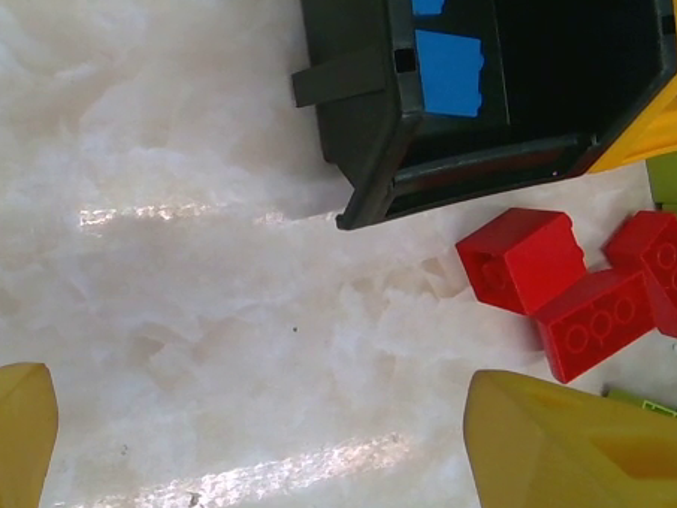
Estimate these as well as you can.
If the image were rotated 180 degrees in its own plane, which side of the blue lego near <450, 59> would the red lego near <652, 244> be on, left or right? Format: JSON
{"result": "left"}
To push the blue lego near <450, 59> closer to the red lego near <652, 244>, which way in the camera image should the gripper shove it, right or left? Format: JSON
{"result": "right"}
